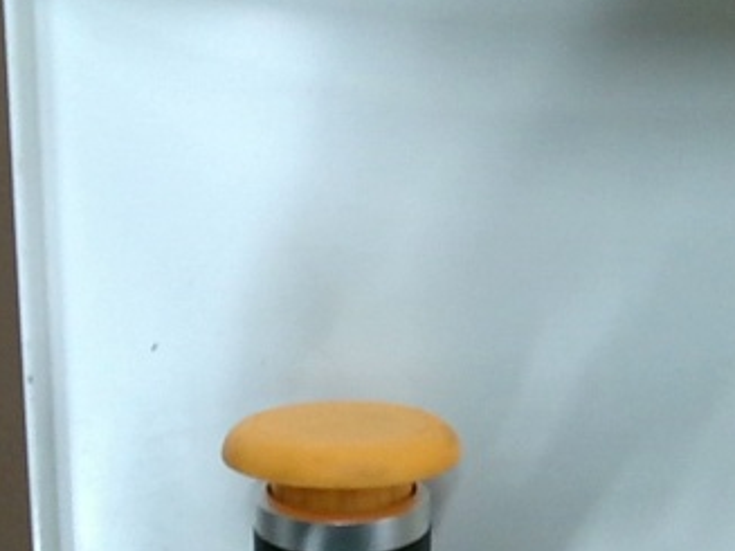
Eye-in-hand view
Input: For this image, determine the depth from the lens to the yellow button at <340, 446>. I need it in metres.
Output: Estimated at 0.135 metres.
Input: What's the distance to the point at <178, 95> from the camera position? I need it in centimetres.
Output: It's roughly 15.8 centimetres from the lens.
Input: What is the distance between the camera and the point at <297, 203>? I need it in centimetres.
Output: The depth is 15.8 centimetres.
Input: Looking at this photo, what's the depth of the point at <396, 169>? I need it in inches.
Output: Approximately 6.2 inches.
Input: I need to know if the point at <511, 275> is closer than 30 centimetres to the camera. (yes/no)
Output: Yes
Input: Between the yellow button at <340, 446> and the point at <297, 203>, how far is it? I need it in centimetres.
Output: roughly 4.6 centimetres
